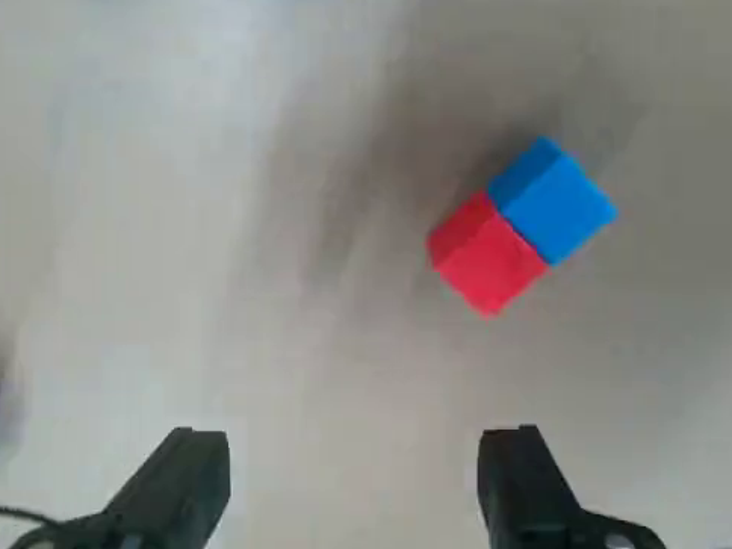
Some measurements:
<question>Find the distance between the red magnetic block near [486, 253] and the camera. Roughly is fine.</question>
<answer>0.23 meters</answer>
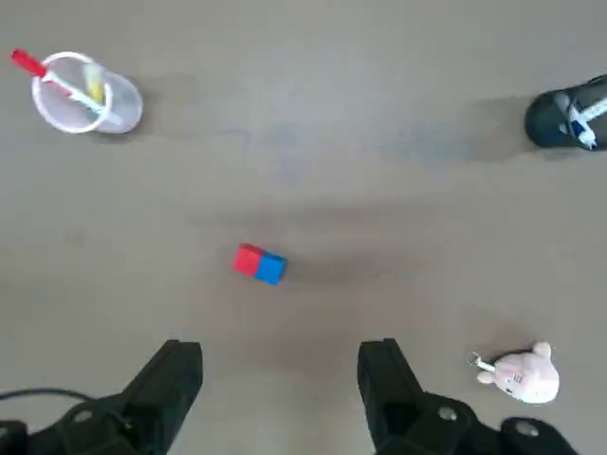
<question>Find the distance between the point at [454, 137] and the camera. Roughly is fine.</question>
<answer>0.54 meters</answer>
